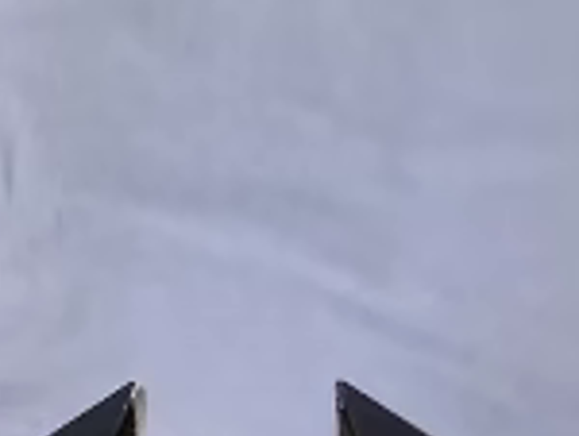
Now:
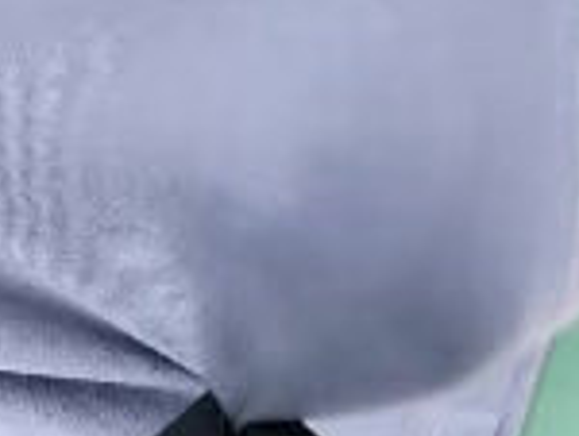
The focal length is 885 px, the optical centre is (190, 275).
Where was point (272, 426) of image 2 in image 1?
on the gripper
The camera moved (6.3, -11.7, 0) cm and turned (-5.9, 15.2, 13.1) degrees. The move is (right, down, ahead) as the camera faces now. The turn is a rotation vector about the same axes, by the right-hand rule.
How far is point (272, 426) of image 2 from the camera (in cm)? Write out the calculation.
Match in image 1: it moves with the camera, so can't triangulate
Depth ≈ 14.7 cm
